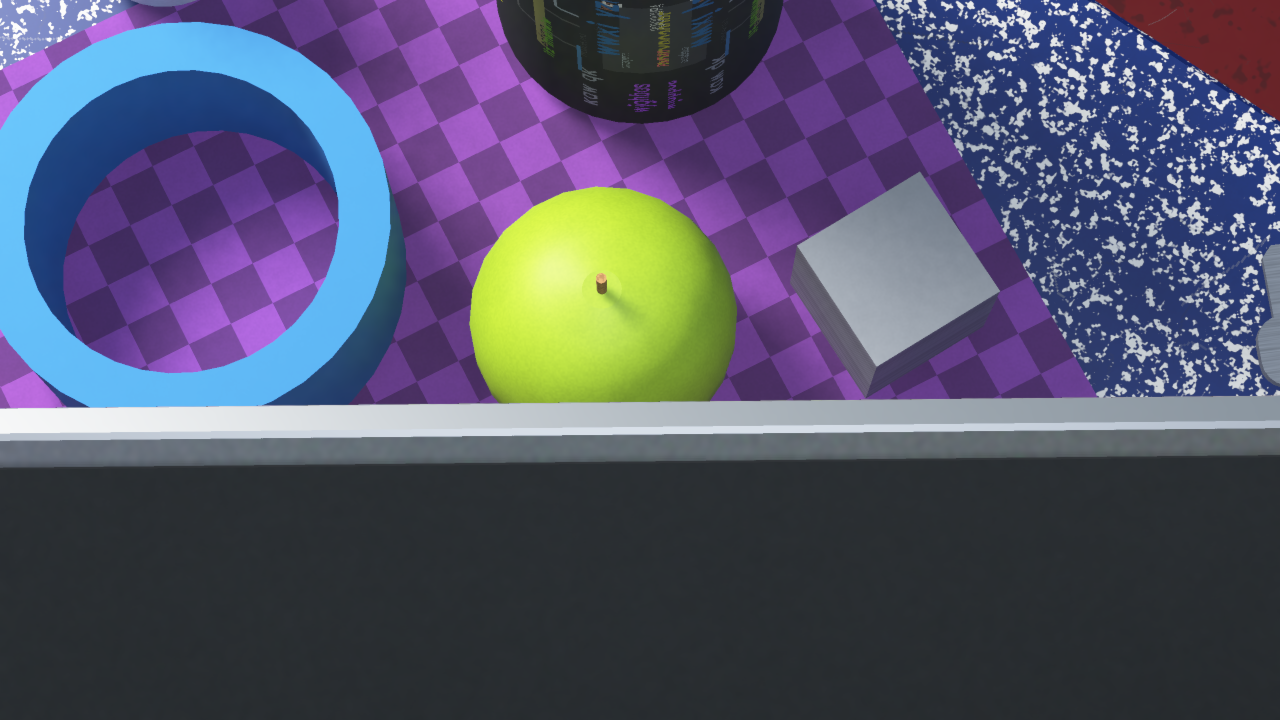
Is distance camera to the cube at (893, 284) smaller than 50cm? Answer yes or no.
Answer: No.
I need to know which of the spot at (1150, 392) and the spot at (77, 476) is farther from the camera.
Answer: The spot at (1150, 392).
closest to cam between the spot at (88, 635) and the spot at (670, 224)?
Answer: The spot at (88, 635).
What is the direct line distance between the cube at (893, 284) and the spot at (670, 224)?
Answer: ~5.8cm.
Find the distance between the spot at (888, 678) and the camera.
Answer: ~59.7cm.
